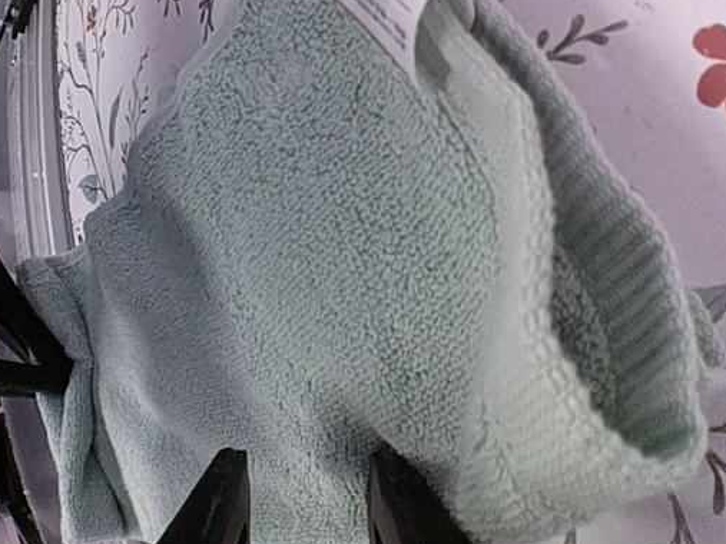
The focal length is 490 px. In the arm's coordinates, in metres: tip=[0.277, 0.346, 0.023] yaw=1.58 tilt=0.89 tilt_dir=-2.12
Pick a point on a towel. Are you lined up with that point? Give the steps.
Towel: at (350, 256)
Where the gripper would land, going straight down: (337, 453)
Gap right in the picture: about 0.004 m
Gap up in the picture: about 0.044 m
Picture right, in the arm's axes = (cos(yaw), sin(yaw)) = (cos(1.58), sin(1.58)) = (-0.009, 1.000)
Picture up, in the arm's axes = (-sin(yaw), cos(yaw)) = (-1.000, -0.009)
Move = gap right * picture right + gap up * picture up = 0.004 * (-0.009, 1.000) + 0.044 * (-1.000, -0.009) = (-0.044, 0.004) m
Target = tip + move = (0.277, 0.346) + (-0.044, 0.004) = (0.233, 0.350) m
Length of the move = sqrt((-0.044)^2 + 0.004^2) = 0.044 m
Lined up (within 0.02 m)? 0.044 >= 0.02, so no
